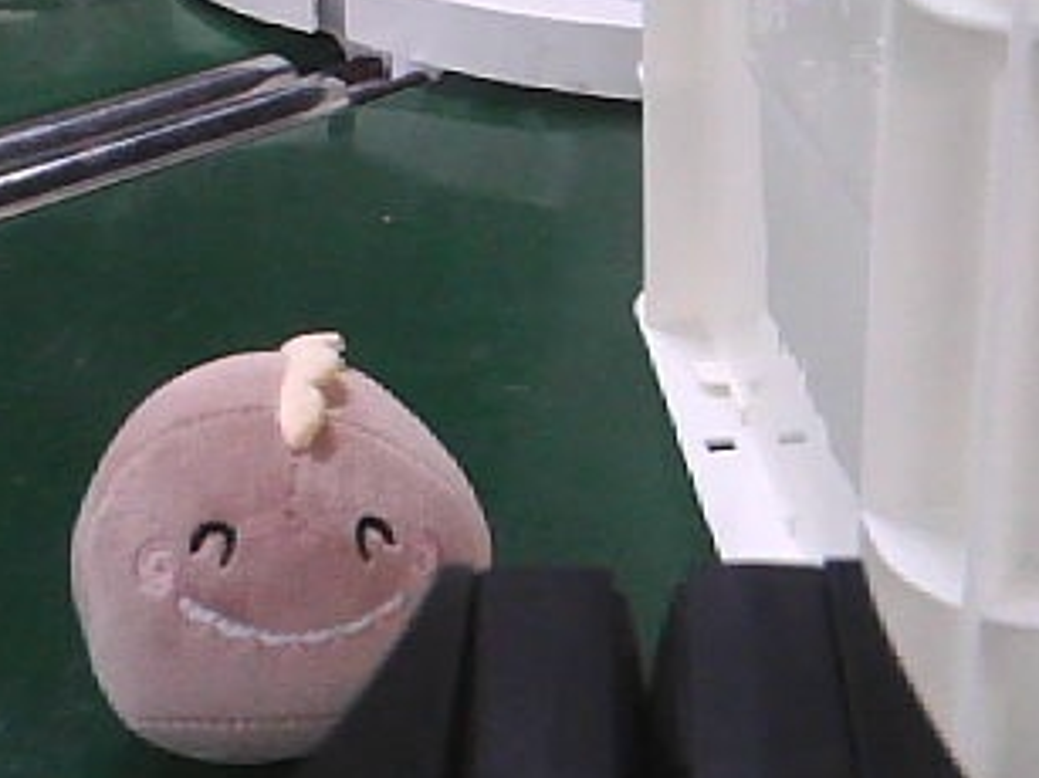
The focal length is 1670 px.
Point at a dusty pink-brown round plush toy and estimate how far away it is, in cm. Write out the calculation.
Position in the image: (275, 566)
Edge pixels: (107, 696), (401, 402)
Size in the image = √((401 − 107)² + (696 − 402)²) = 416 px
Actual size ≈ 7.8 cm
Distance from the camera = focal length × actual size / size in the image = 1670 × 7.8 / 416 = 31.3 cm
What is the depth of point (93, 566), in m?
0.32
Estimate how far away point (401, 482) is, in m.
0.32
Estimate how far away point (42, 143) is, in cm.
66.8
